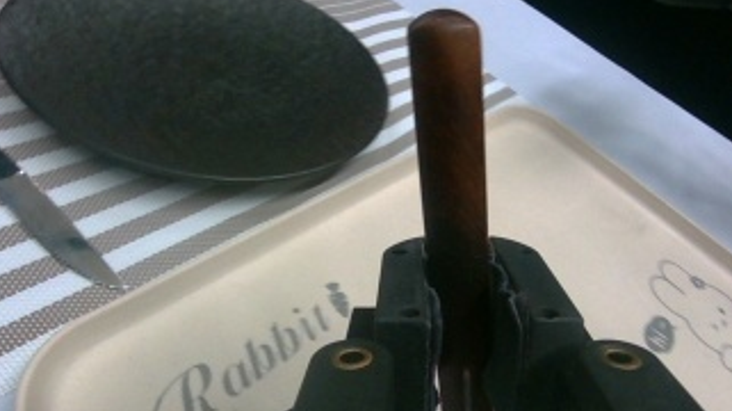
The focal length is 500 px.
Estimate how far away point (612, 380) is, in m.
0.065
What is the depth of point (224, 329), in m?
0.209
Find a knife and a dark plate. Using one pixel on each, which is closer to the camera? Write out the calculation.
Knife: at (46, 222), depth: about 21.3 cm
Dark plate: at (217, 85), depth: about 29.5 cm
Comparison: 21.3 < 29.5
Answer: knife
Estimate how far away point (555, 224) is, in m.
0.329
